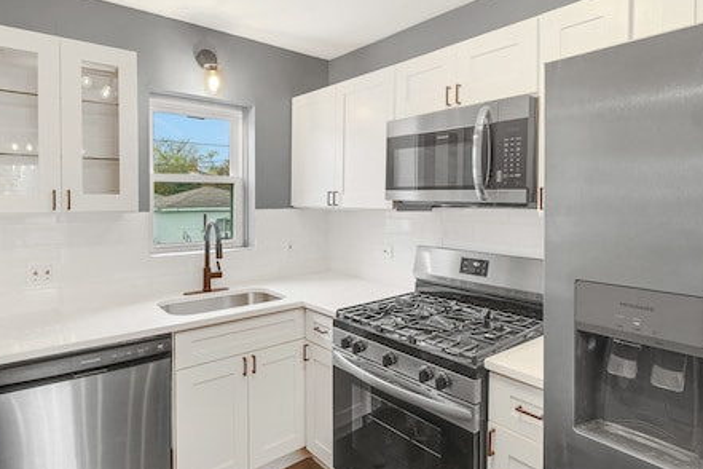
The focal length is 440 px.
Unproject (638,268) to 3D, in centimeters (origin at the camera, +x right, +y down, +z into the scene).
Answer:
(65, 8, 100)

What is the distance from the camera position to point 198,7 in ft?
8.29

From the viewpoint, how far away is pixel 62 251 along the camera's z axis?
2407mm

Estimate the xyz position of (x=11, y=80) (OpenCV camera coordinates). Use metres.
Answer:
(-1.54, -0.70, 2.00)

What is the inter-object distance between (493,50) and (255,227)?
1.96 m

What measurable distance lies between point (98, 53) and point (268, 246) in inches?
62.5

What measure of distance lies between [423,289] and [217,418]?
50.9 inches

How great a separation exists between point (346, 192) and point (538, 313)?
4.25 feet

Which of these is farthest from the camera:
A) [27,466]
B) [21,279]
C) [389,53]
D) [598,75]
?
[389,53]

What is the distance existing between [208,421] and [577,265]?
1903 mm

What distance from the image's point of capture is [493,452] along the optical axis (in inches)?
63.5

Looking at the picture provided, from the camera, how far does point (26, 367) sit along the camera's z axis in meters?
1.79

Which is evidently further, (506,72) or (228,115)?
(228,115)

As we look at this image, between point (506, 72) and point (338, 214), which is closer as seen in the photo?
point (506, 72)

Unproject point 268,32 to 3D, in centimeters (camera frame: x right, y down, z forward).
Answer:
(-55, -135, 290)

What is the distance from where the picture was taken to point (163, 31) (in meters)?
2.66

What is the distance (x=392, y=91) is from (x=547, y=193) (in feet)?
4.72

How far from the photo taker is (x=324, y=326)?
2.44 m

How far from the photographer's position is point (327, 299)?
2594 millimetres

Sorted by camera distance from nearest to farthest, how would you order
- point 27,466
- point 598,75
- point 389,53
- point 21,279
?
point 598,75 → point 27,466 → point 21,279 → point 389,53

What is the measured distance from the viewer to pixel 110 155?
7.69 ft

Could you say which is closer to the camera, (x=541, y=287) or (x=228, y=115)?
(x=541, y=287)

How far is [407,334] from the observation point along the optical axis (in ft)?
6.18
